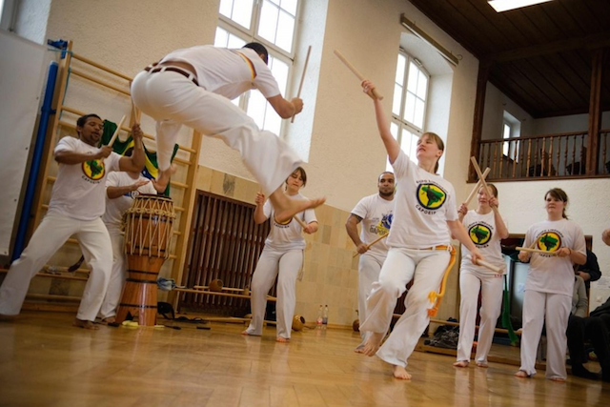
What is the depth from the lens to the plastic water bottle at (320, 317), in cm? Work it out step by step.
Opposite edges: (320, 304), (319, 327)
Actual span parallel to the image plane ≈ 34.6 cm
Span in the image = √((320 - 319)² + (327 - 304)²) = 23 px
Focal length ≈ 550 px
Depth = focal length · actual span / span in the image = 550 · 34.6 / 23 = 827.4 cm
